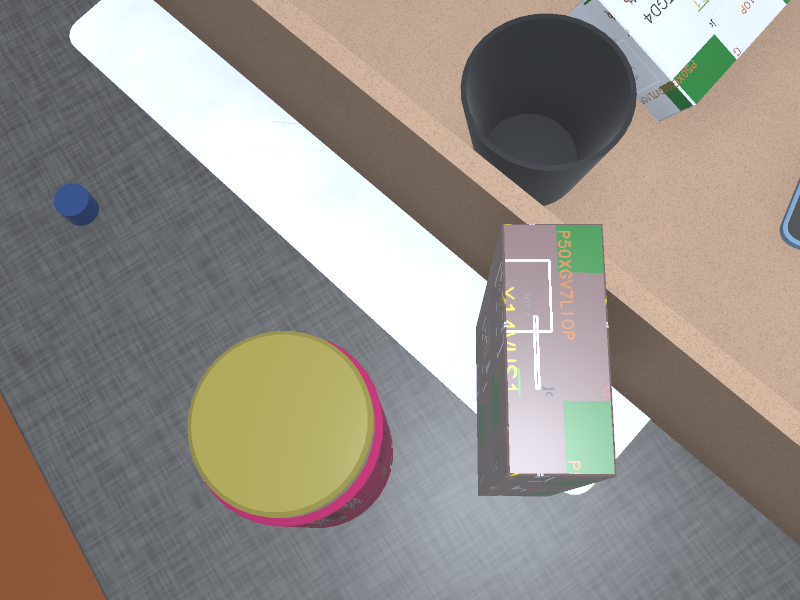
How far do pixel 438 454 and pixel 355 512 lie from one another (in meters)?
0.07

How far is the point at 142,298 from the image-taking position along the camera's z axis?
0.50 metres

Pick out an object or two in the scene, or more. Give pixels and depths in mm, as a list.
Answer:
- box (544, 363): 308 mm
- cap (76, 204): 501 mm

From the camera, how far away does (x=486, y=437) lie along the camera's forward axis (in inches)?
15.79

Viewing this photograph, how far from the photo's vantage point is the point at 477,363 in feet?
1.55

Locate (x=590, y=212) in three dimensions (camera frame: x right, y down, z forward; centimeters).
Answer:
(11.4, -5.2, 50.6)

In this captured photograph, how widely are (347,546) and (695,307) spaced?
240 millimetres

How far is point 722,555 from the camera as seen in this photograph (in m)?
0.46

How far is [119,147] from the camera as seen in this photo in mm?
529

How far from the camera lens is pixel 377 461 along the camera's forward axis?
35.6 cm

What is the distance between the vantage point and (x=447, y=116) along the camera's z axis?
0.53 meters

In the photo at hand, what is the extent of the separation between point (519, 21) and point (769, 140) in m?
0.18

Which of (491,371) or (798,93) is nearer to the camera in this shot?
(491,371)

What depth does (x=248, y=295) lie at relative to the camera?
50.1 cm

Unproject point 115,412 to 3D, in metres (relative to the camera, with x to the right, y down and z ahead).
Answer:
(-0.163, 0.064, 0.485)

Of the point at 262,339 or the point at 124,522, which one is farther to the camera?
the point at 124,522

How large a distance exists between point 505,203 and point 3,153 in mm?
334

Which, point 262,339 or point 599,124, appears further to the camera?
point 599,124
